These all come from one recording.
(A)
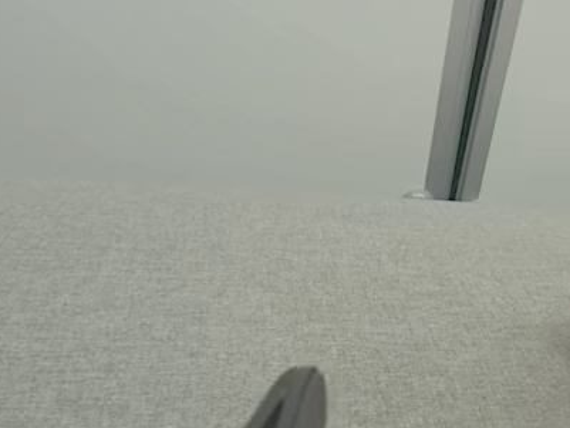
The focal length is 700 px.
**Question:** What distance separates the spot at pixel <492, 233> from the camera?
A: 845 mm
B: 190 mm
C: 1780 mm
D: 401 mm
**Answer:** D

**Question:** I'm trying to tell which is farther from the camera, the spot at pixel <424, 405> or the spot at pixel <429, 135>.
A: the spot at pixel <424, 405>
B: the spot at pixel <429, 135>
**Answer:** B

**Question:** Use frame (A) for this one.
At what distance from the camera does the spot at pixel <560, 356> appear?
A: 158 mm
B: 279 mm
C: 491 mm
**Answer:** B

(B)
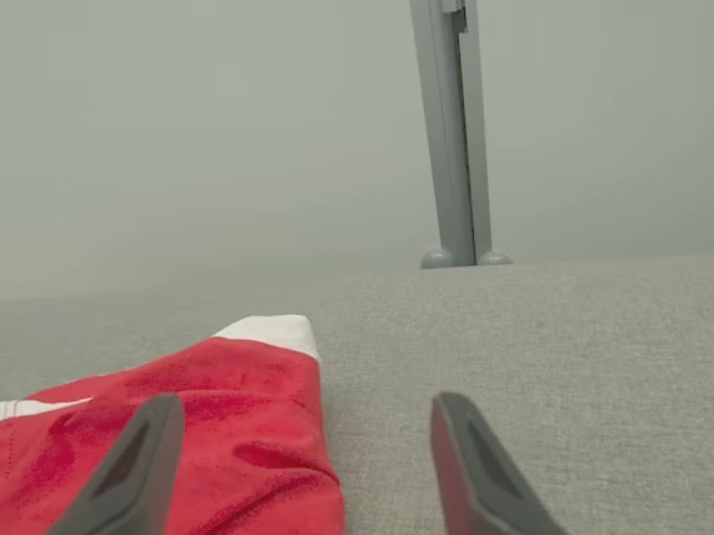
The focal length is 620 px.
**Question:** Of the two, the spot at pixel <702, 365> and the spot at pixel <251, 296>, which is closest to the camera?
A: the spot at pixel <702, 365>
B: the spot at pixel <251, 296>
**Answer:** A

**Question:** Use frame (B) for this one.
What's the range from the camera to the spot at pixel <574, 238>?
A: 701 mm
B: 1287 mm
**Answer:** A

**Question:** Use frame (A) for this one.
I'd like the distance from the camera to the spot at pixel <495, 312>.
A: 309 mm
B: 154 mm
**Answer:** A

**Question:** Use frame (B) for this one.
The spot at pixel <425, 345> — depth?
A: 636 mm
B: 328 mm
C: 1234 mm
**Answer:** B

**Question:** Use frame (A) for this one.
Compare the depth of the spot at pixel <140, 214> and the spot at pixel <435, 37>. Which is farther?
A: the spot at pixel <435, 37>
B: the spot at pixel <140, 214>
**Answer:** A

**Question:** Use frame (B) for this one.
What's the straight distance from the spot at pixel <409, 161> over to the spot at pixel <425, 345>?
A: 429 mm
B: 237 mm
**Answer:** A

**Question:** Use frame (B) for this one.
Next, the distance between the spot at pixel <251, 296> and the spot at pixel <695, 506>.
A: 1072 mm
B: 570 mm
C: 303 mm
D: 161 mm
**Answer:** C

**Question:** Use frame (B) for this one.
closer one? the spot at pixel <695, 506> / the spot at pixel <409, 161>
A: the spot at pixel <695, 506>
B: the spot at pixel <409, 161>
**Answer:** A

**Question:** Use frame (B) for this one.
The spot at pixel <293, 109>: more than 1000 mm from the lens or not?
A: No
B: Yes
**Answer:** A

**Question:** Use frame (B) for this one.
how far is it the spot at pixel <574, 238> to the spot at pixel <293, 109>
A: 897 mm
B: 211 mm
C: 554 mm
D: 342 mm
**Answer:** D

